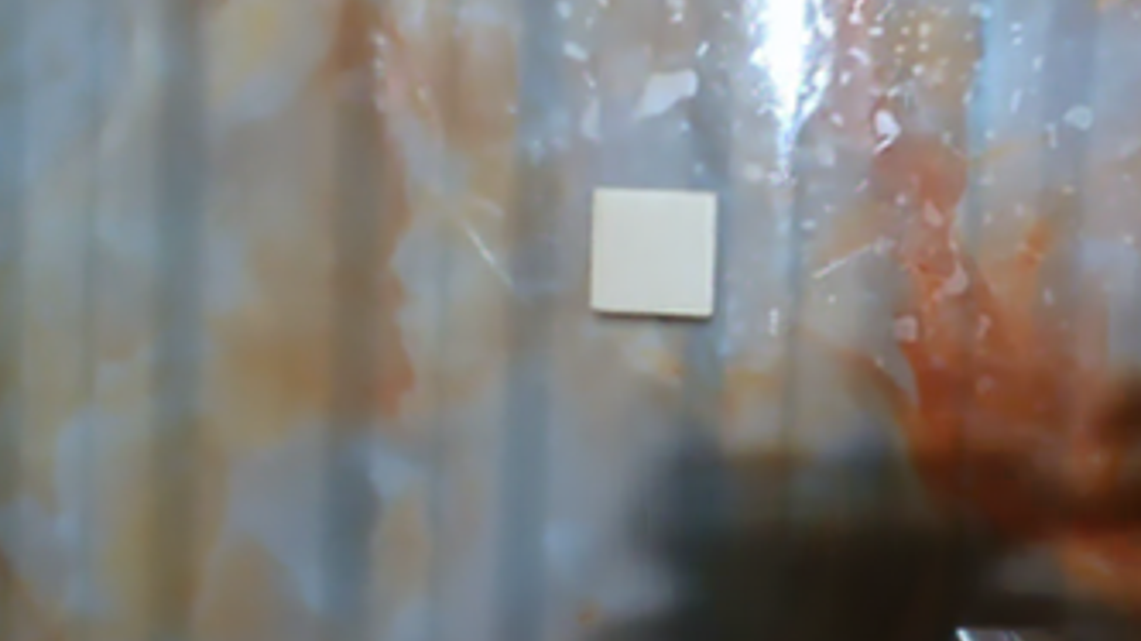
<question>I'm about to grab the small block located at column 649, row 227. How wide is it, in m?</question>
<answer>Around 0.029 m.</answer>
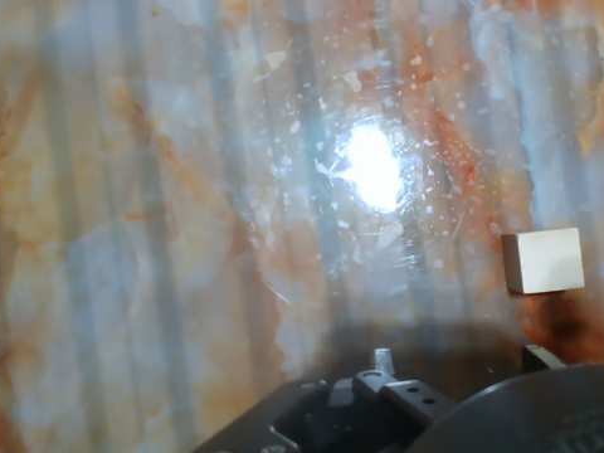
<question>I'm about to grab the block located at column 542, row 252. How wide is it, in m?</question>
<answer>Around 0.039 m.</answer>
